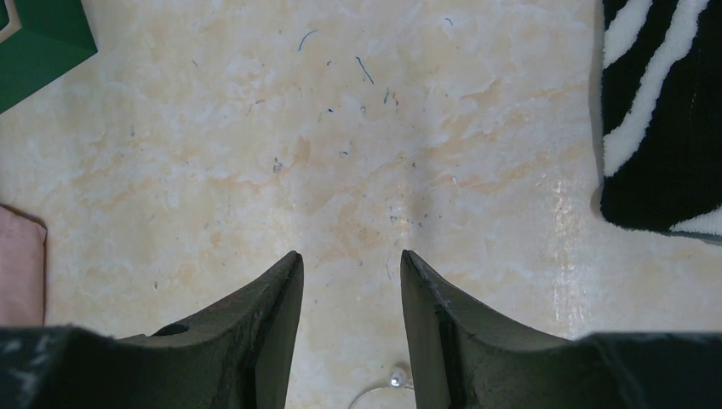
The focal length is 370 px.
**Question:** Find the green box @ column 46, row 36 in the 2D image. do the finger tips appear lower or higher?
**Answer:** Lower

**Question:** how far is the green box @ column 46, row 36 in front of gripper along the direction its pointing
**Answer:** Approx. 0.224 metres

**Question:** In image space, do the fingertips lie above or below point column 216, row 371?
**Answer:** Above

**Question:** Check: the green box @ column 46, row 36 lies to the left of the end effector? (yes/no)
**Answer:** Yes

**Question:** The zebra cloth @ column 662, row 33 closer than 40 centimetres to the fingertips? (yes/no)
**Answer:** Yes

